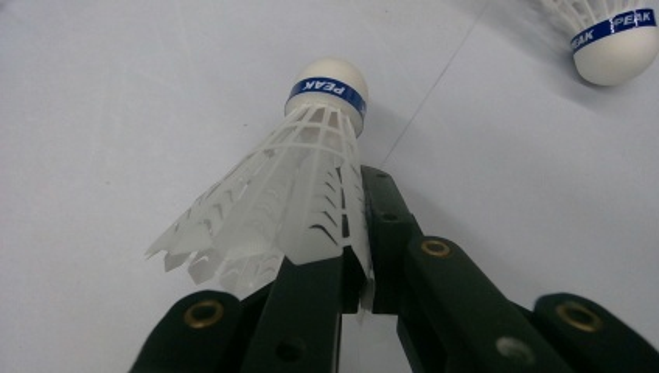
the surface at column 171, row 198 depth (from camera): 14.2 cm.
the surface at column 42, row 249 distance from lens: 13.8 cm.
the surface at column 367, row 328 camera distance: 12.1 cm.
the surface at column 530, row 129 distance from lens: 14.1 cm.
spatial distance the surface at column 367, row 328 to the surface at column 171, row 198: 9.4 cm.
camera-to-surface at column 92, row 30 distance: 17.4 cm.
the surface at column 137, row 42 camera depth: 17.0 cm.
